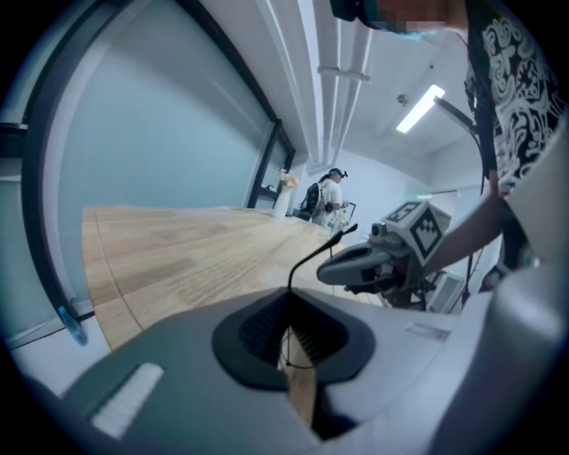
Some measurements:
Could you estimate how far the surface at (352, 240) is from the camera? No need to be exact.
approx. 316 centimeters
What's the 3D distance the surface at (368, 109) to the surface at (307, 339)? No need to be exact.
approx. 370 centimeters
At what distance from the camera does the surface at (307, 339) appear? No need to be exact.
approx. 8 centimeters
Distance from the surface at (269, 127) to the surface at (352, 240)? No need to be exact.
approx. 303 centimeters
